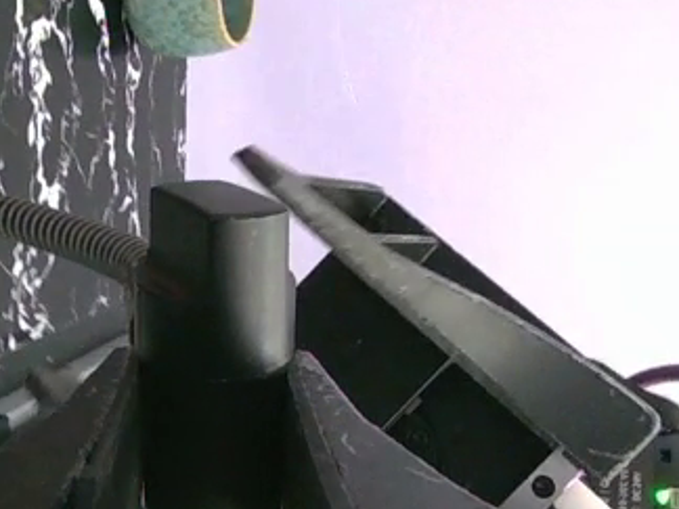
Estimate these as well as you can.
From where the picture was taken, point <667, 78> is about 0.738 meters away.
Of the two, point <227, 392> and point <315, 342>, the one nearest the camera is point <227, 392>.
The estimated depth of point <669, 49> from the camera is 0.735 meters.
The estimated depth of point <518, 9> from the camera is 0.752 meters.
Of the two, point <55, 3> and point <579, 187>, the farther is point <579, 187>.
